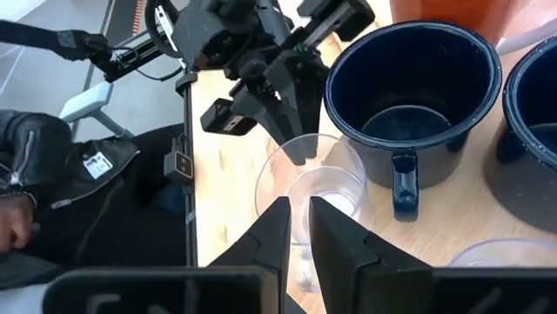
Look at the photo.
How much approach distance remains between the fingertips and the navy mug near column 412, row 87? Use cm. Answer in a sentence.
Only counting the approach direction, the navy mug near column 412, row 87 is forward of the fingertip plane by 14.7 centimeters.
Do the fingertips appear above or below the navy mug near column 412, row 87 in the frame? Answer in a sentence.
The fingertips appear below the navy mug near column 412, row 87 in the frame.
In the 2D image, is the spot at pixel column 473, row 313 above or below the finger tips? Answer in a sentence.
The spot at pixel column 473, row 313 appears below the finger tips in the 2D image.
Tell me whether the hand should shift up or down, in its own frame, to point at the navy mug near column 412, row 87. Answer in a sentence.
In the gripper frame, the vertical direction toward the navy mug near column 412, row 87 is up.
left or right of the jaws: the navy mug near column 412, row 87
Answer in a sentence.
To line up with the navy mug near column 412, row 87, the gripper must shift right.
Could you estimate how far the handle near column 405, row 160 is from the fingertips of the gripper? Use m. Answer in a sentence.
The gap between the jaw tips and the handle near column 405, row 160 is about 0.096 meters.
